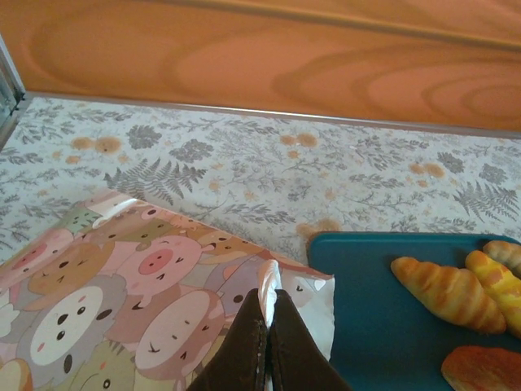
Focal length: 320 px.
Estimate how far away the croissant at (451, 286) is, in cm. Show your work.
Physical span ≈ 6.8 cm
Opposite edges: (441, 318), (457, 268)
Span in the image = √((457 - 441)² + (318 - 268)²) = 52 px
Distance from the camera = focal length · physical span / span in the image = 320 · 6.8 / 52 = 41.8 cm
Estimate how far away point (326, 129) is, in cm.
64.9
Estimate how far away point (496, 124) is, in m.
0.78
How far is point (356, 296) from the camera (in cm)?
42.4
